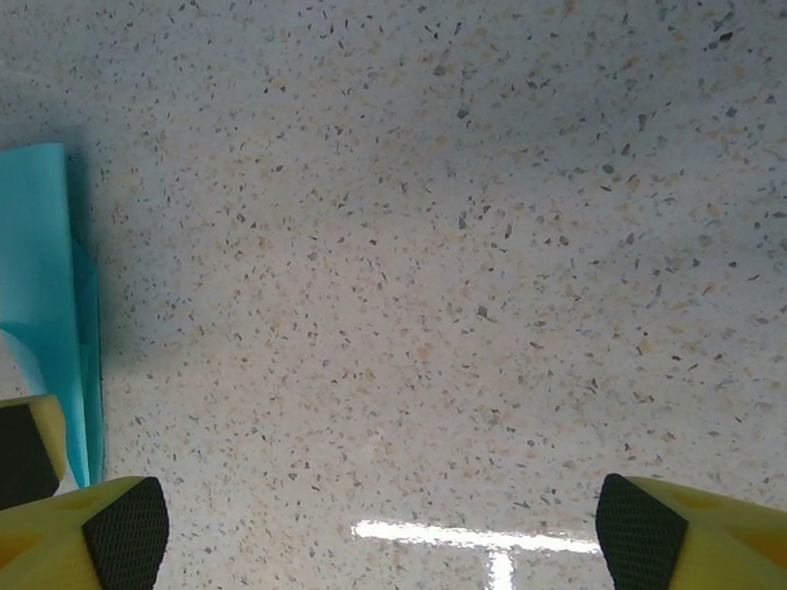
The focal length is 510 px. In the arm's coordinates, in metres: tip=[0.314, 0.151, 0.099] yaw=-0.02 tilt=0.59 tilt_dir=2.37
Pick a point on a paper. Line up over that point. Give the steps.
Paper: at (47, 280)
Where the gripper would land: (498, 397)
Offset right in the image ≈ -0.233 m
Offset up in the image ≈ 0.043 m
Image right, in the arm's axes = (cos(yaw), sin(yaw)) = (cos(-0.02), sin(-0.02)) = (1.000, -0.020)
Image up, in the arm's axes = (-sin(yaw), cos(yaw)) = (0.020, 1.000)
Move = offset right * image right + offset up * image up = -0.233 * (1.000, -0.020) + 0.043 * (0.020, 1.000) = (-0.232, 0.048) m
New position = tip + move = (0.314, 0.151) + (-0.232, 0.048) = (0.082, 0.199) m
Length of the move = sqrt((-0.232)^2 + 0.048^2) = 0.237 m
Already lined up (within 0.02 m)? 0.237 >= 0.02, so no
